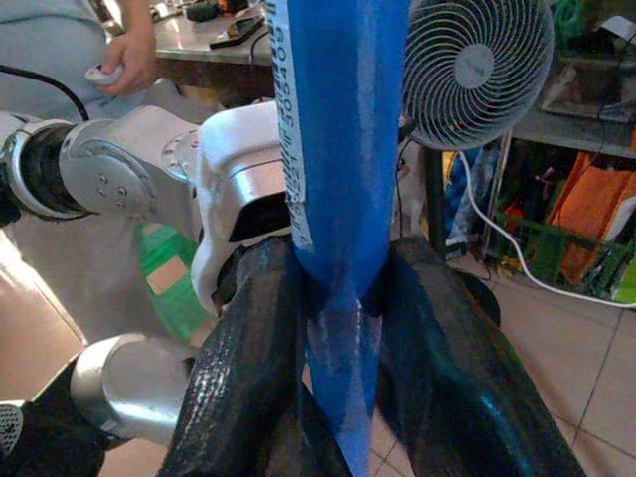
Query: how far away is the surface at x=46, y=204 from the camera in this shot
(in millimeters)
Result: Depth: 287 millimeters.
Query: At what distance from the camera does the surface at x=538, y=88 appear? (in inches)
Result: Close to 25.3 inches.
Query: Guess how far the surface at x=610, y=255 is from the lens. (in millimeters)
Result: It's about 895 millimeters away.
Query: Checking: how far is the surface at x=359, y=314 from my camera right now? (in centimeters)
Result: Roughly 8.9 centimeters from the viewpoint.
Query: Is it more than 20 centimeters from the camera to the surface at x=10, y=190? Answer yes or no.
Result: Yes
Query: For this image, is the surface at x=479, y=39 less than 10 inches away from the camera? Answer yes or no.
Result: No
